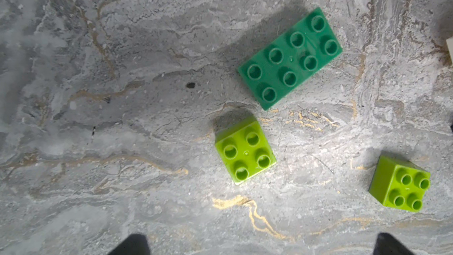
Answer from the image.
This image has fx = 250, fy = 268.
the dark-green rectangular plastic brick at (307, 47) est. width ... 3.0 centimeters
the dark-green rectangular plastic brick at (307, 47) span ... 6.0 centimeters
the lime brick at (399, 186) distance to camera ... 18.0 centimeters
